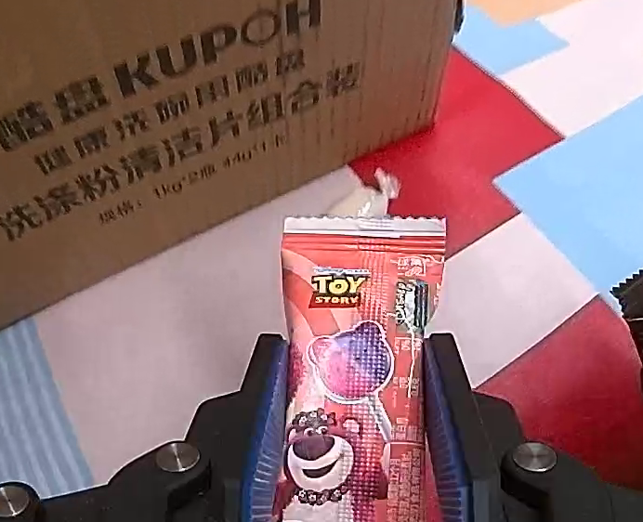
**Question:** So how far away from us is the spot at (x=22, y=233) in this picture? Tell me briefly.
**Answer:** Around 17.0 cm.

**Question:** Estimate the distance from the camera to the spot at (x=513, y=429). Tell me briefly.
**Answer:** The depth is 8.9 cm.

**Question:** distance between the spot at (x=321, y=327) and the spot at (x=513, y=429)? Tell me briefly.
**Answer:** My estimate is 4.9 cm.

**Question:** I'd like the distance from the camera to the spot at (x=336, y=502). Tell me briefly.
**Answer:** It's roughly 10.4 cm from the lens.

